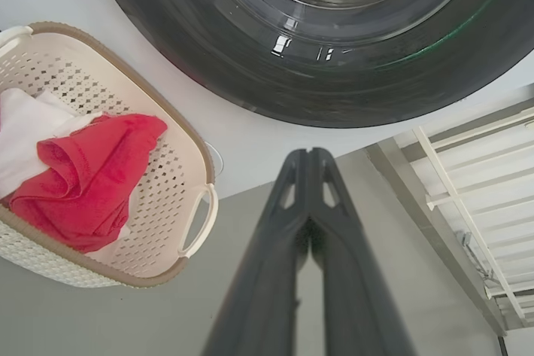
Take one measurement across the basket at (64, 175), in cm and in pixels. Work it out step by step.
Actual span ~ 25.9 cm
Edges: (5, 258), (136, 75)
Span in the image = sqrt((136 - 5)**2 + (258 - 75)**2) = 225 px
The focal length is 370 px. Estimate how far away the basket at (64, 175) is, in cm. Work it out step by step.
Distance = focal length * actual span / span in the image = 370 * 25.9 / 225 = 42.6 cm
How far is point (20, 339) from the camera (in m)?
0.40
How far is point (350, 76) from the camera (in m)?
0.44
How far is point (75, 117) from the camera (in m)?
0.48
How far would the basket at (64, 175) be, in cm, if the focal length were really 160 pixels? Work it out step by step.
Distance = focal length * actual span / span in the image = 160 * 25.9 / 225 = 18.4 cm
